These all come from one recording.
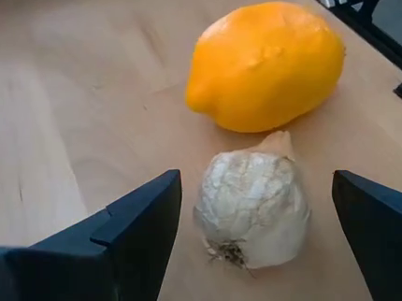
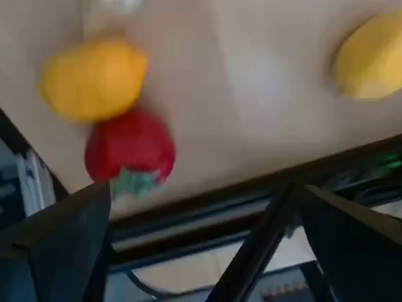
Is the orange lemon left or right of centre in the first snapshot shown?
right
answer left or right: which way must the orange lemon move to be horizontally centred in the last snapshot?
right
